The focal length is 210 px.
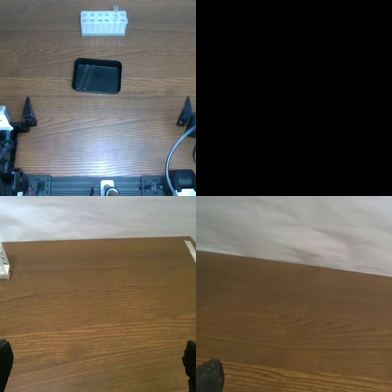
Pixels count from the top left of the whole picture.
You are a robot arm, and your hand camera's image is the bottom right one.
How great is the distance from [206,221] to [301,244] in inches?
10.72

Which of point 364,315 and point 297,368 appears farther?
point 364,315

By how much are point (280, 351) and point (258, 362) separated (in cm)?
3.7

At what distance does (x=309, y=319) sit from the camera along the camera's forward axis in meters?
0.415

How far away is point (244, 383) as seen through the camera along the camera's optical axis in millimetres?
292

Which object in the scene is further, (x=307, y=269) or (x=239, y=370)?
(x=307, y=269)

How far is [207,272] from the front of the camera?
56.0cm

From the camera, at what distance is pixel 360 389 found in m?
0.284

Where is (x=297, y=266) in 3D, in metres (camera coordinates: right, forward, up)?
(0.012, 0.625, 0.080)

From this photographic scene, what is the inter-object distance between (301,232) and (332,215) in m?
0.096

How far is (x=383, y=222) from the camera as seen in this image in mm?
536

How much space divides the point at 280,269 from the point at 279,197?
0.186m

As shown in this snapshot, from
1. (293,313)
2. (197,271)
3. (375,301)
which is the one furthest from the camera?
(197,271)

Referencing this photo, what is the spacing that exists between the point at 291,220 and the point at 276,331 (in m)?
0.332

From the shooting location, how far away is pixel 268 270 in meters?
0.591

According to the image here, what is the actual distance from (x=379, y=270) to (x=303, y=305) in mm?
288

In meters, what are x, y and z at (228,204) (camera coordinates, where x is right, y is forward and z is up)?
(-0.171, 0.594, 0.238)

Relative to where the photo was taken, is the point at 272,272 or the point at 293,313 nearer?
the point at 293,313

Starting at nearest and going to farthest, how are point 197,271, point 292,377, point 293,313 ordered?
point 292,377
point 293,313
point 197,271

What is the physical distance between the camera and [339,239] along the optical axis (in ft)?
1.903

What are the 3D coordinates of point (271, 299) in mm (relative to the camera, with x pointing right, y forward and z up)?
(-47, 470, -11)

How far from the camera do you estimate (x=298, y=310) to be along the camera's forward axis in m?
0.440

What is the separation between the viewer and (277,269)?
0.599 meters
